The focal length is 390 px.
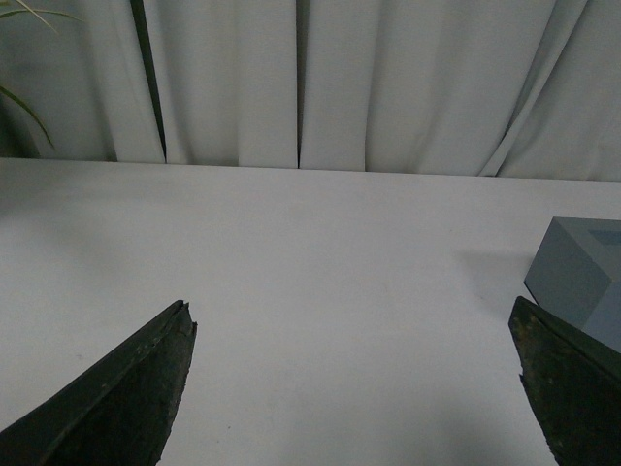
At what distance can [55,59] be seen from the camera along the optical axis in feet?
1.69

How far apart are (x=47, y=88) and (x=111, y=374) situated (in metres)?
0.62

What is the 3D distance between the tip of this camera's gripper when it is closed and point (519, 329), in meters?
0.04

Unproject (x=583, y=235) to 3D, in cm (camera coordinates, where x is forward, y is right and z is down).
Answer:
(34.5, 24.6, -0.3)

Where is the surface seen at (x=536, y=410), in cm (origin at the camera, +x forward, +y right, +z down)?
(8.8, 5.2, 3.9)

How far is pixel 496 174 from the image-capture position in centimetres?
63.4

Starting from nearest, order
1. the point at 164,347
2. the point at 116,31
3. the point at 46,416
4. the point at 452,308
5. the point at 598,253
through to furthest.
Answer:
the point at 46,416 < the point at 164,347 < the point at 598,253 < the point at 452,308 < the point at 116,31

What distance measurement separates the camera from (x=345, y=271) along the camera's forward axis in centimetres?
42.0

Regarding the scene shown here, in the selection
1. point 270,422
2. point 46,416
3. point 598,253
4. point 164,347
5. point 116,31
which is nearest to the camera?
point 46,416

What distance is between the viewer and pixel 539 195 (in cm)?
59.4

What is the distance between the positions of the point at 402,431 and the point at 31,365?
0.29 metres

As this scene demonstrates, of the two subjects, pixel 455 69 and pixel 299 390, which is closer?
pixel 299 390

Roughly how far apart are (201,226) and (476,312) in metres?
0.33

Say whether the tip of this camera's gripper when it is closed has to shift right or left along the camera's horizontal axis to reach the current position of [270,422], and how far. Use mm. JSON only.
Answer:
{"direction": "left", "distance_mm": 39}

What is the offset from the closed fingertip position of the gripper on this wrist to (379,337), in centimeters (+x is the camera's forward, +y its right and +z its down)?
(24.9, 5.3, 7.1)

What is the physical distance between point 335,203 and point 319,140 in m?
0.11

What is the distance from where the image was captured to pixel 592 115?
1.825ft

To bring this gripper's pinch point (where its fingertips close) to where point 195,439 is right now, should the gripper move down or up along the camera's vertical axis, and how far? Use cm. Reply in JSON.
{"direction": "down", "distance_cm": 11.9}

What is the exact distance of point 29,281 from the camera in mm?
381

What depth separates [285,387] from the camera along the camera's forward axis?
0.989 ft

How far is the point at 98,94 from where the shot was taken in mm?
555

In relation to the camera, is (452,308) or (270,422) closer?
(270,422)

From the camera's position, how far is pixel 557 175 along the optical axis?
24.87 inches

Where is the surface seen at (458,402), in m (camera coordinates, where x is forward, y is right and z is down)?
(0.300, 0.116, 0.128)

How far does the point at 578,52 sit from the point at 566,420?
58.9 centimetres

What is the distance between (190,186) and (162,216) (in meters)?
0.09

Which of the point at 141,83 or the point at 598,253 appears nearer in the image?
the point at 598,253
